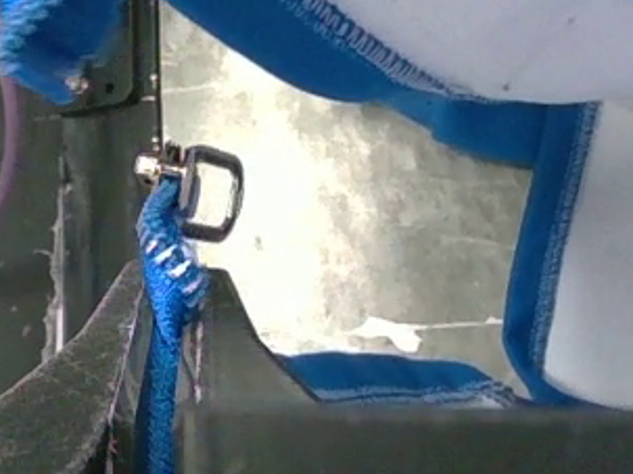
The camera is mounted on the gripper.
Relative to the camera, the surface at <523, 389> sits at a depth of 43.8 centimeters.
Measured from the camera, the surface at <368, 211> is 47.2 centimeters away.
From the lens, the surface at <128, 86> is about 51.6 centimeters away.
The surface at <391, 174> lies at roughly 47.0 centimeters from the camera.
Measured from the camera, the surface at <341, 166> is 47.9 centimeters away.
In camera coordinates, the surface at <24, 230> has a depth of 52.4 centimeters.
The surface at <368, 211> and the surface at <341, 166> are 2.9 centimeters apart.
